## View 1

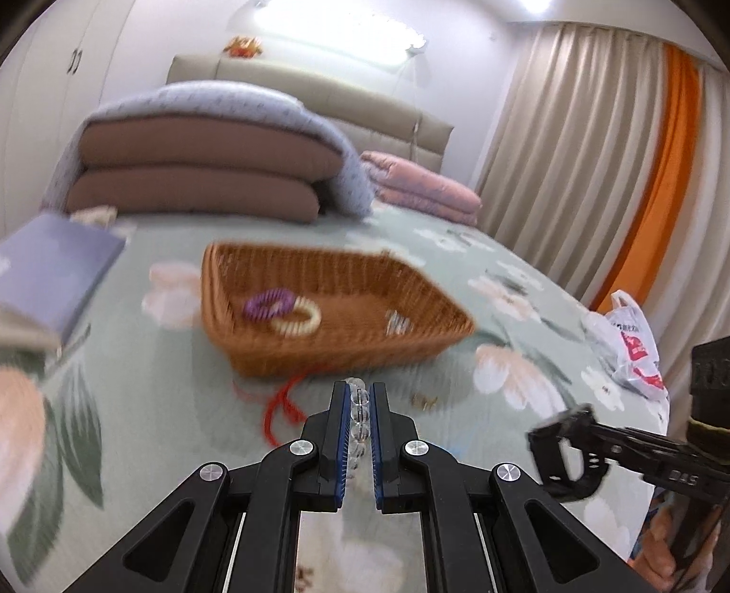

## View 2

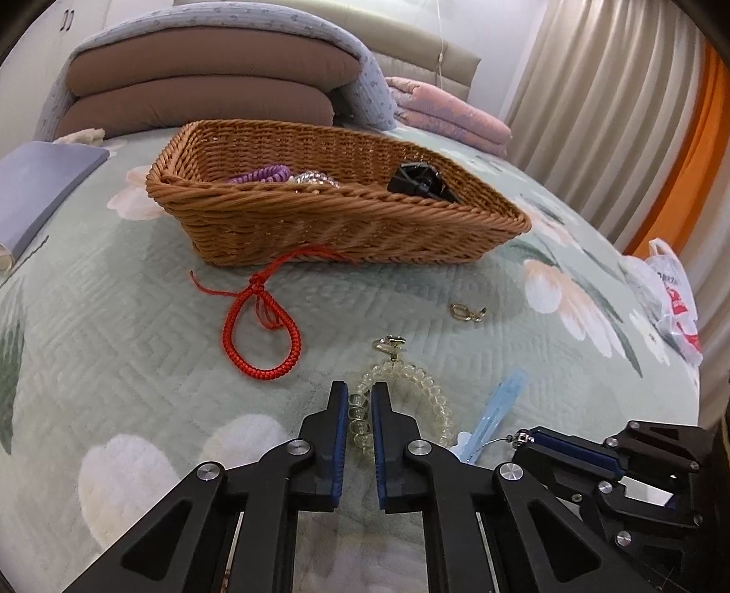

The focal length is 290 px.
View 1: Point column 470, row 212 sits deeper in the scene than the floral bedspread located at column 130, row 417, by 1374 millimetres.
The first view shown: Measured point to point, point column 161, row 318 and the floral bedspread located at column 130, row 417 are 131 millimetres apart.
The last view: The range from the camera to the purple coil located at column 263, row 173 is 216 millimetres.
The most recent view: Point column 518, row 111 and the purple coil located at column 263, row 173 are 2350 millimetres apart.
